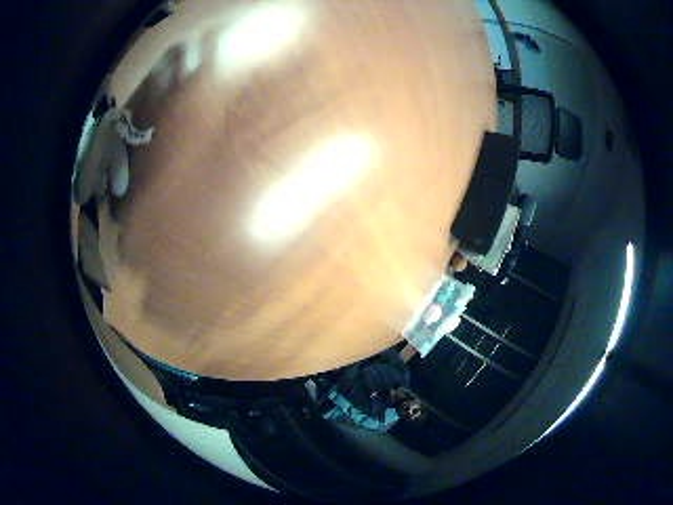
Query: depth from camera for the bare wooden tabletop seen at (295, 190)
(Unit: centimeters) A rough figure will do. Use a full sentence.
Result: The bare wooden tabletop seen at (295, 190) is at a depth of 11 centimeters.
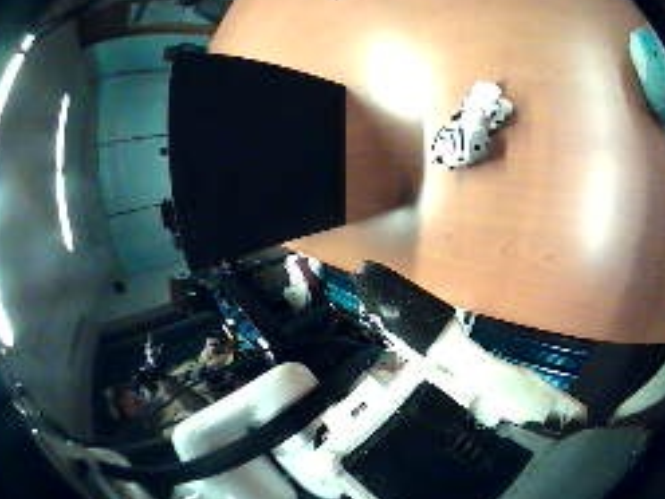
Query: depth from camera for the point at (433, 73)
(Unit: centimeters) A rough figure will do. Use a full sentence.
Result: The point at (433, 73) is at a depth of 19 centimeters.
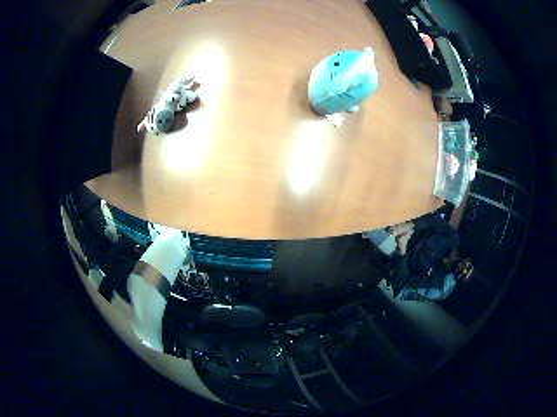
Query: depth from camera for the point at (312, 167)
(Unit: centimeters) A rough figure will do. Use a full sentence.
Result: The point at (312, 167) is at a depth of 27 centimeters.
